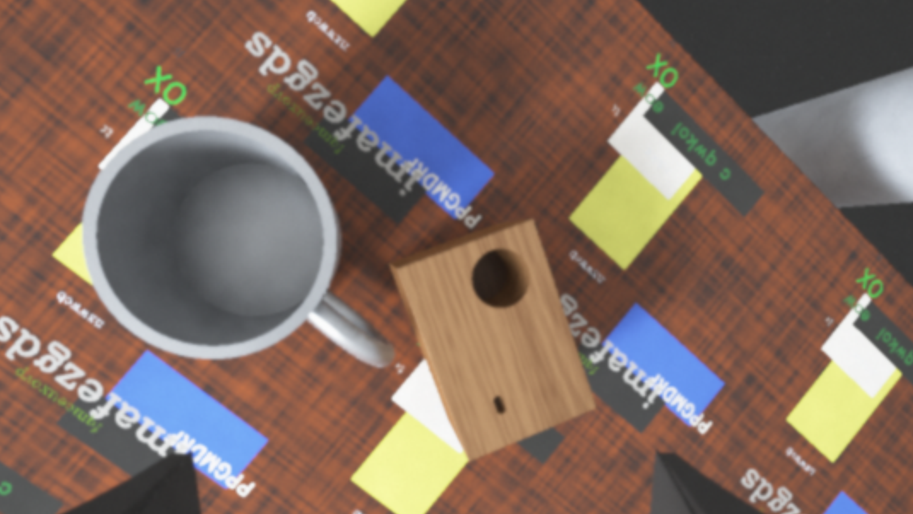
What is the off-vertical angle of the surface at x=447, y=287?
90°
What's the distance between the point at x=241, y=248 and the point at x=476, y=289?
11.5cm
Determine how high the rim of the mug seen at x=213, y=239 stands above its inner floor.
8.4cm
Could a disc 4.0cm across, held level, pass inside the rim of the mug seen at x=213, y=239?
yes
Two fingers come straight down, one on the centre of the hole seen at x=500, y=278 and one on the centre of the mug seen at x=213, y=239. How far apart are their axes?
10.9cm
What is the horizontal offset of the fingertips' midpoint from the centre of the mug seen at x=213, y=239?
8.5cm
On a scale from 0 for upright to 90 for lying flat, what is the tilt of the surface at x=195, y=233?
90°
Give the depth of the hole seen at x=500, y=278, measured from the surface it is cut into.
4.1cm
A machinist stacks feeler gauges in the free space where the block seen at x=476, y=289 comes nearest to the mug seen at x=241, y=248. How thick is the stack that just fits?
1.3cm
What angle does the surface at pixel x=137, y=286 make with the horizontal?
90°
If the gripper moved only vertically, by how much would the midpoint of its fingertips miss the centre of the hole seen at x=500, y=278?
5.9cm
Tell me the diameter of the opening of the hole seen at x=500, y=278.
2.5cm
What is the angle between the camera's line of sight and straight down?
9°
